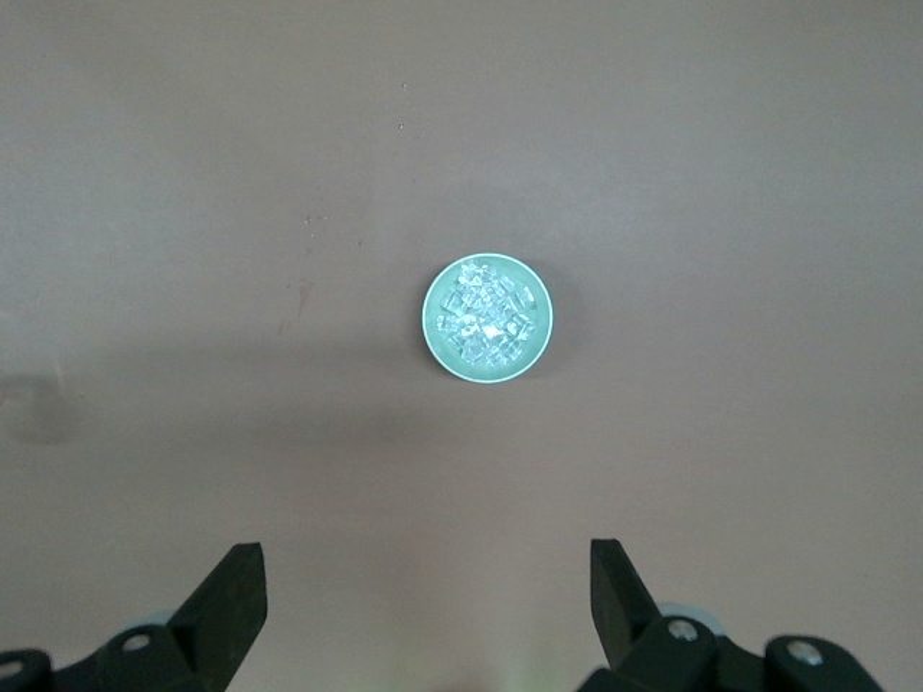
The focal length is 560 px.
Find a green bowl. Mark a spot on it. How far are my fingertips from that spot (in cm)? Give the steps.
Where the fingertips would meet: pixel (427, 551), depth ≈ 16.4 cm
Green bowl: pixel (482, 374), depth ≈ 60.3 cm
Ahead = object depth − fingertip depth = 60.3 − 16.4 = 43.9 cm
Right of the fingertips ≈ 3.0 cm
Down from the fingertips ≈ -3.2 cm
Distance = √(ahead² + right² + down²) = √(43.9² + 3.0² + (-3.2)²) = 44.1 cm
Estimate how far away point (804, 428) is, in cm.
64.4
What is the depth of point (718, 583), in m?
0.68
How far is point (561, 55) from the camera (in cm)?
58.6
